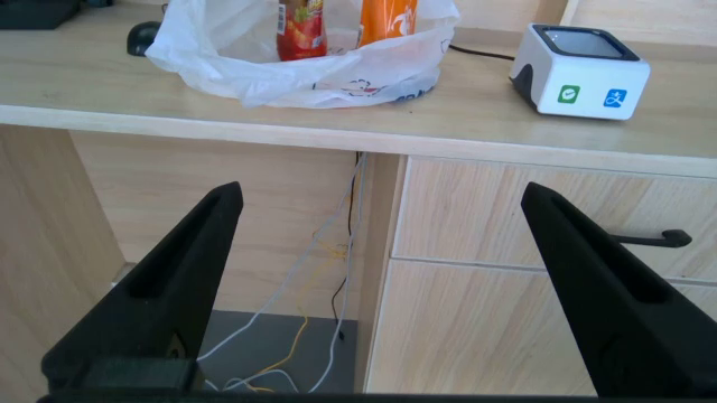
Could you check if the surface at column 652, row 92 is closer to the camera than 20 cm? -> No.
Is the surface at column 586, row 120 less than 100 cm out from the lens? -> Yes.
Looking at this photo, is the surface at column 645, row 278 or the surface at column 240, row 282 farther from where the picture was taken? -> The farther one is the surface at column 240, row 282.
